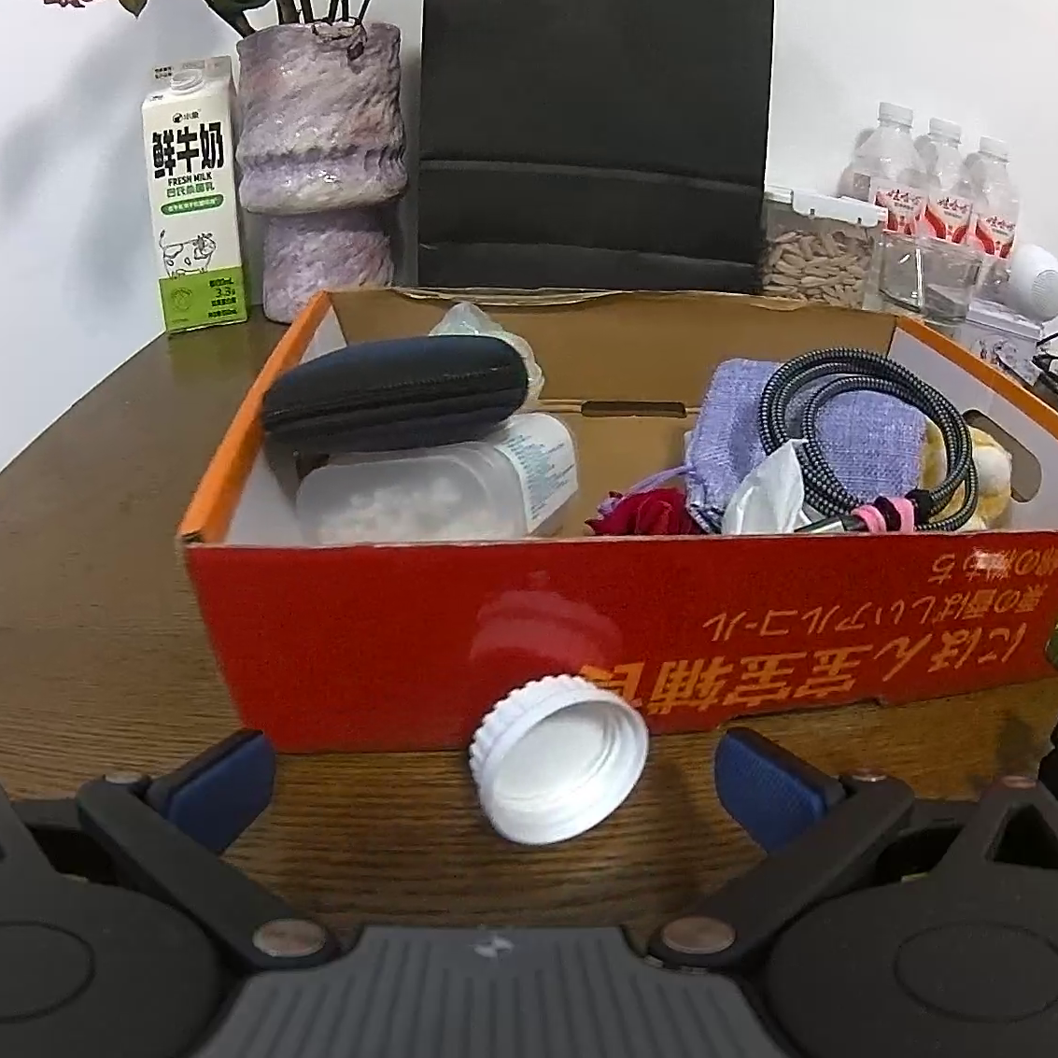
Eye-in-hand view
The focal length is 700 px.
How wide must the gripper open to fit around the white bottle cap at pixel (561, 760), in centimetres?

4.1 cm

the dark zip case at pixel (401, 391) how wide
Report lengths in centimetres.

2.9 cm

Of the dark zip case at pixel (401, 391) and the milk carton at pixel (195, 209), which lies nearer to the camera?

the dark zip case

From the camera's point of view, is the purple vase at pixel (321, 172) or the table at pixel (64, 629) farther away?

the purple vase

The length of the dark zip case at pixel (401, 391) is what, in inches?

2.7 in

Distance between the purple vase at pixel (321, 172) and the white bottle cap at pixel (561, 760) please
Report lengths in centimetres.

44.0 cm

